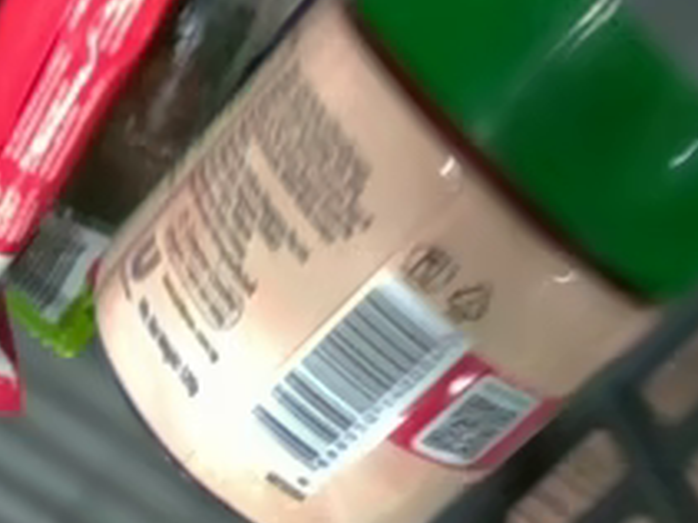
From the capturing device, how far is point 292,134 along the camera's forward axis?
13.8 cm

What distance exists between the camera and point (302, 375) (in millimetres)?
140

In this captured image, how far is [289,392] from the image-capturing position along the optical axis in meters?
0.141

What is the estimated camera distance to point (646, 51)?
12.2 cm

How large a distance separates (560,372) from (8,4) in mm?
91

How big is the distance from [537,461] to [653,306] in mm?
72

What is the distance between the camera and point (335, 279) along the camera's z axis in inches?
5.29

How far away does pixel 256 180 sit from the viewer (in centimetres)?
14.2

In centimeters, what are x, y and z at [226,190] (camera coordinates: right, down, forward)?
(-1.7, -1.0, 14.6)

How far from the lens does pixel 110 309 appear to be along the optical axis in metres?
0.159

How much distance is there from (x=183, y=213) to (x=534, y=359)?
0.175 ft

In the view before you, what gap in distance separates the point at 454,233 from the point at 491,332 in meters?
0.014

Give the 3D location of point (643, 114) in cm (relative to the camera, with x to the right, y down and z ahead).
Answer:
(3.4, -1.7, 12.3)

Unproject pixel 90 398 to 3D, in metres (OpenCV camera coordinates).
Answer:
(-0.052, 0.028, 0.220)

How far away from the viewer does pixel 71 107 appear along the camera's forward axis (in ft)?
0.500

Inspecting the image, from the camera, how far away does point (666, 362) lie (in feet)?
0.623

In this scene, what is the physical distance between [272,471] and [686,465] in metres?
0.069
